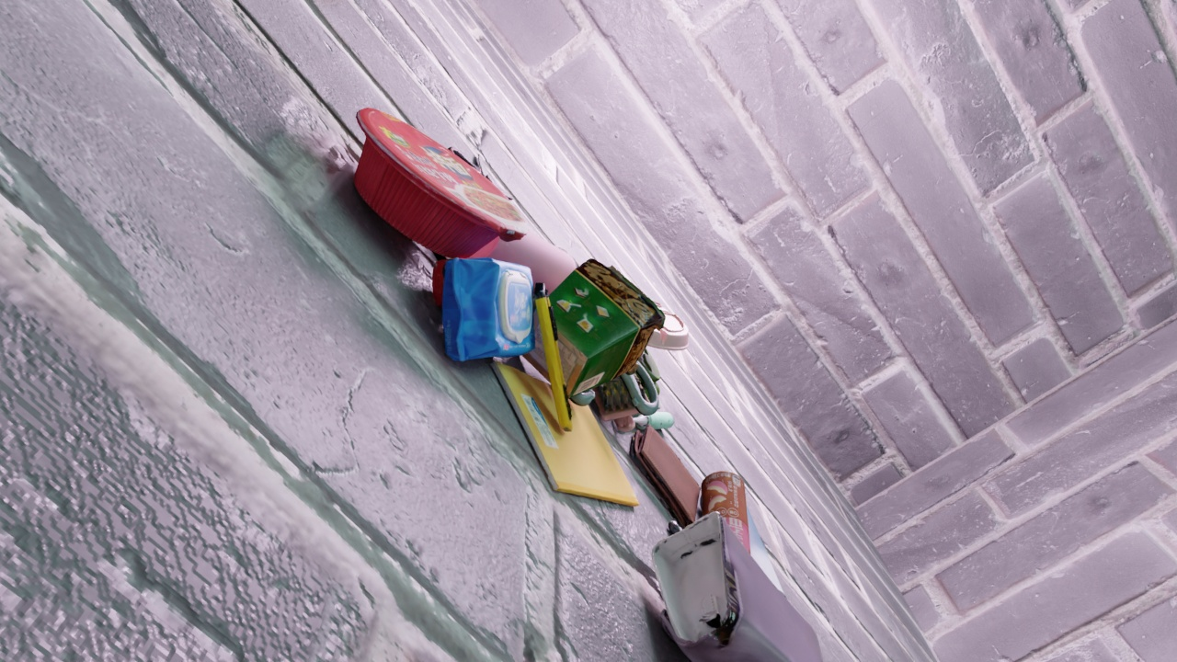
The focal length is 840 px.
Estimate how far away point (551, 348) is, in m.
0.832
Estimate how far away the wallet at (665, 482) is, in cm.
108.0
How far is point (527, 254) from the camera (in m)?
0.993
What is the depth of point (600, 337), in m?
0.859
